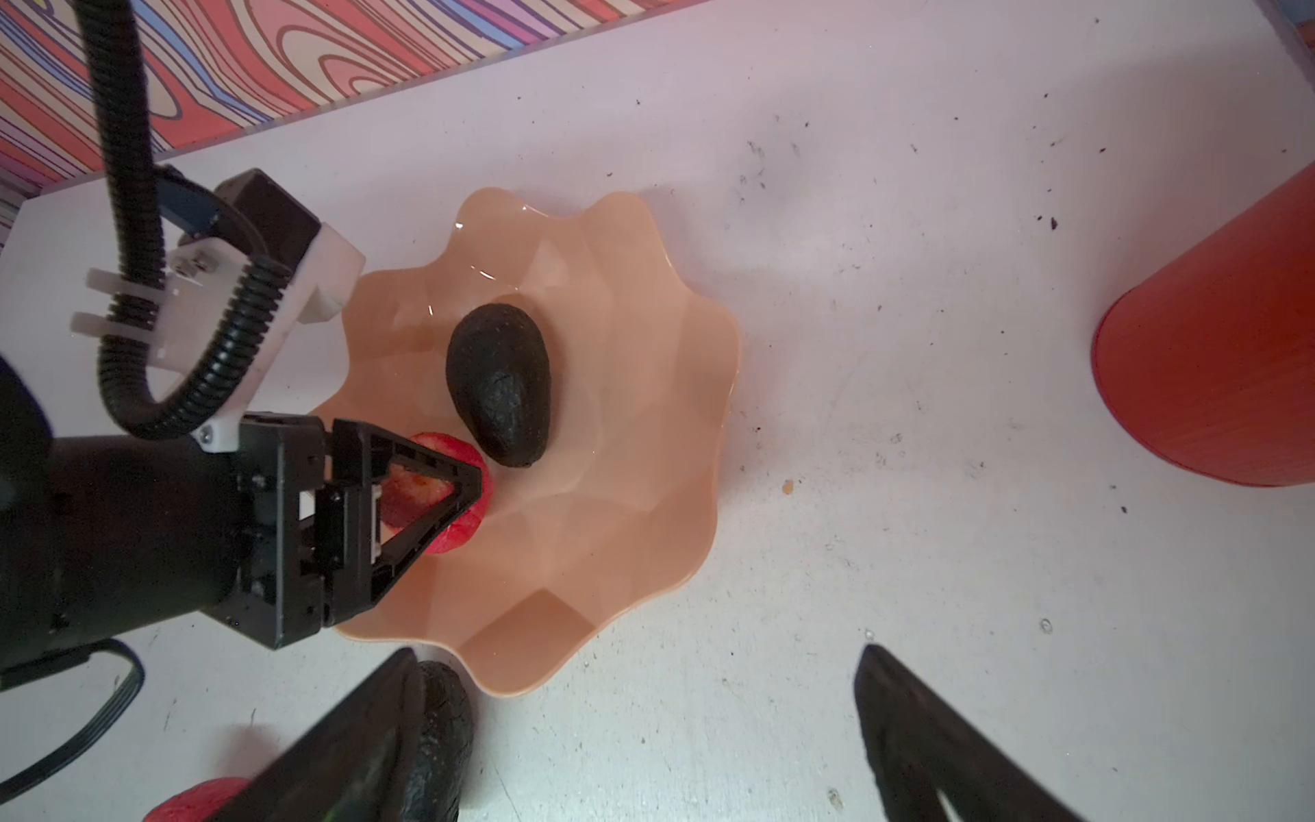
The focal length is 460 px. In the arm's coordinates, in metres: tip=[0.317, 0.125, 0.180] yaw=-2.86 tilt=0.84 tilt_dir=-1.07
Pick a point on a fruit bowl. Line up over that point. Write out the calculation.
Fruit bowl: pixel (596, 532)
Spot straight below the gripper: (702, 618)
Offset right in the picture: about -0.054 m
Offset up in the picture: about 0.042 m
Picture right, in the arm's axes = (cos(yaw), sin(yaw)) = (cos(-2.86), sin(-2.86)) = (-0.961, -0.278)
Picture up, in the arm's axes = (-sin(yaw), cos(yaw)) = (0.278, -0.961)
Move = offset right * picture right + offset up * picture up = -0.054 * (-0.961, -0.278) + 0.042 * (0.278, -0.961) = (0.064, -0.025) m
New position = tip + move = (0.317, 0.125) + (0.064, -0.025) = (0.381, 0.100) m
Length of the move = sqrt(0.064^2 + (-0.025)^2) = 0.069 m
Lined up to begin with (within 0.02 m)? 0.069 >= 0.02, so no
